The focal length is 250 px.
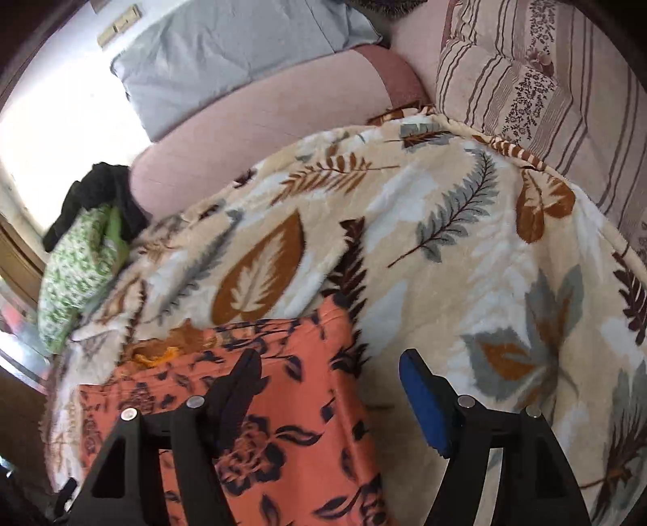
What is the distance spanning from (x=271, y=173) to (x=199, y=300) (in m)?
0.250

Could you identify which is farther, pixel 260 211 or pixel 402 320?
pixel 260 211

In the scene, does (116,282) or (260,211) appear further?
(116,282)

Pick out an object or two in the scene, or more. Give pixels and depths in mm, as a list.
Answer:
- leaf-print blanket (464, 251): 203 mm

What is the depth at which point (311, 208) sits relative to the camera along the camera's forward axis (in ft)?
1.024

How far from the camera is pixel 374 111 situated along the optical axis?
1.254ft

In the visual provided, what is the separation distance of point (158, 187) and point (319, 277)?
1.500 ft

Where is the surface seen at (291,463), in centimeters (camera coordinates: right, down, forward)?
(-2.4, 11.8, 13.3)

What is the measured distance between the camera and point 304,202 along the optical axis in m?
0.327

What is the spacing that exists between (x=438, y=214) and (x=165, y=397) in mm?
344

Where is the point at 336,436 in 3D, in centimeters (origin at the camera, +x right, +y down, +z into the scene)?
(0.5, 9.4, 13.5)

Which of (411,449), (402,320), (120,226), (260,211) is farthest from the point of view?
(120,226)

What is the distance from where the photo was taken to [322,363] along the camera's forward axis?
0.550 feet

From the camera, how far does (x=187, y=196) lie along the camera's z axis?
441 millimetres

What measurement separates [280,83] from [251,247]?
359 mm

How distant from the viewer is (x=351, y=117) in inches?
15.26

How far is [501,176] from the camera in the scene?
24.0cm

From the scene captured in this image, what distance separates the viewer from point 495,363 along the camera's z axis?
0.140 metres
